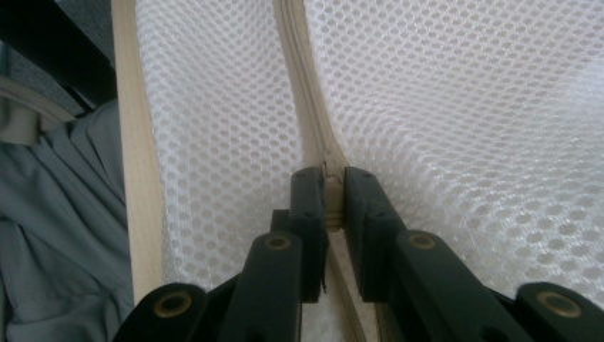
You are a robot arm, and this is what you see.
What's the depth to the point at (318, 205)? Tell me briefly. Somewhere near 0.077 m.
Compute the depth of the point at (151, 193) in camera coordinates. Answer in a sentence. I'd say 0.145 m.
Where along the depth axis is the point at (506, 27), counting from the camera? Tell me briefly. About 0.112 m from the camera.
